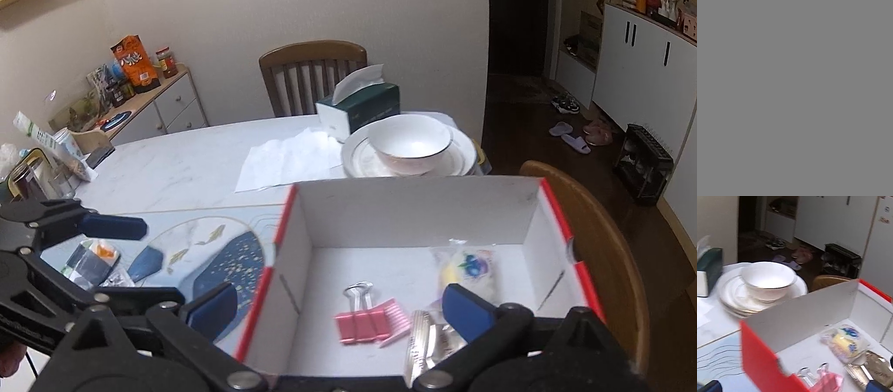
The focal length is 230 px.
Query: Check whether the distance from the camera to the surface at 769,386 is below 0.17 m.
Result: no
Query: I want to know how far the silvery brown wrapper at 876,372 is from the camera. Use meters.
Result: 0.349 m
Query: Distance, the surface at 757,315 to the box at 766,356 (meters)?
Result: 0.075 m
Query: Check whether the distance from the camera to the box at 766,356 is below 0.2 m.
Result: no
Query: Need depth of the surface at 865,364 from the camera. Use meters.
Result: 0.359 m
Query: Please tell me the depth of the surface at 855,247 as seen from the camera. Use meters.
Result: 2.167 m
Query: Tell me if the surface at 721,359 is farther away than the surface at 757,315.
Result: yes
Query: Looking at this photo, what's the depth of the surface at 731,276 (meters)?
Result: 0.533 m
